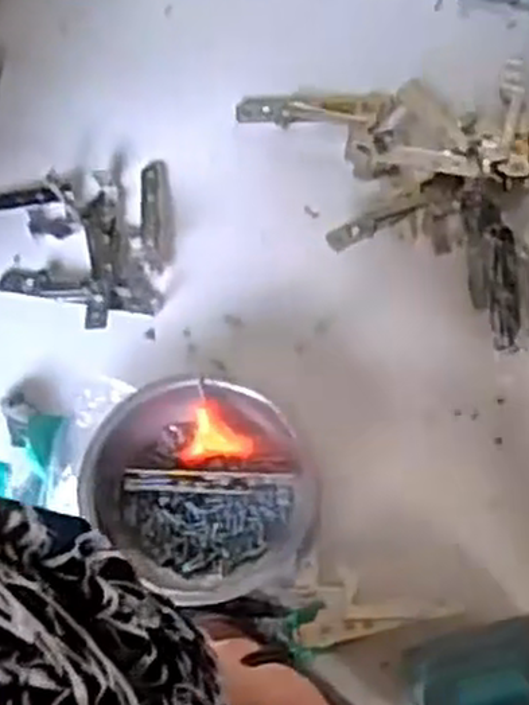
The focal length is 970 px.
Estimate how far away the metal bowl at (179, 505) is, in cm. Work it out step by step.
Opposite edges: (77, 490), (319, 490)
Physical size ≈ 20.0 cm
Size in the image = 319 − 77 = 242 px
Depth = focal length × physical size / size in the image = 970 × 20.0 / 242 = 80.2 cm
